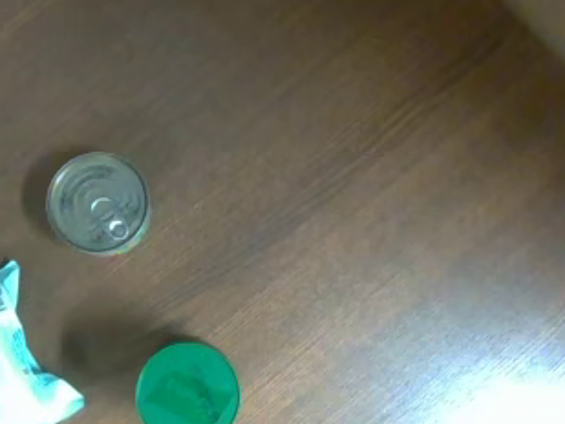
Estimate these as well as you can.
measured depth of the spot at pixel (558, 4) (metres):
0.504
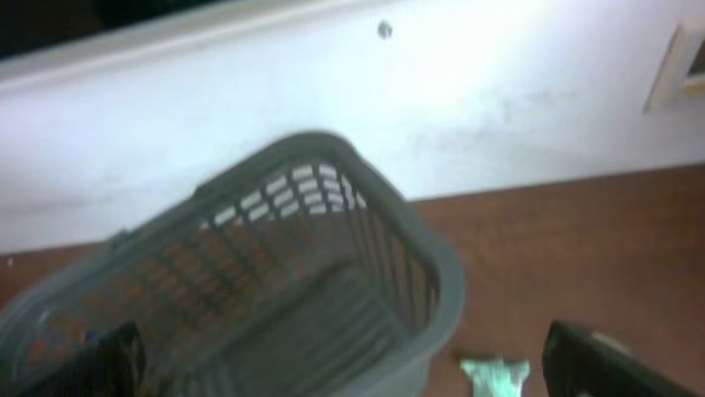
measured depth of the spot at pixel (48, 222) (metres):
0.808
